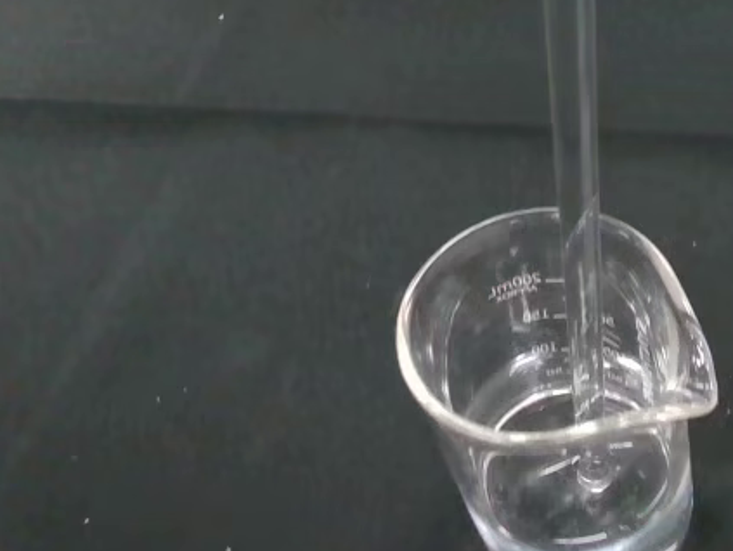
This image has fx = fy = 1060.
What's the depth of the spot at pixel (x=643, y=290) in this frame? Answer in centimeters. 25.6
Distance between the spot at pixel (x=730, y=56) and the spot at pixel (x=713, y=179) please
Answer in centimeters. 6.7
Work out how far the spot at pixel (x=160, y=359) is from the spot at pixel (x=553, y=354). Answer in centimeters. 15.8
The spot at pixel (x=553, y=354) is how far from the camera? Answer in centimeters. 30.2
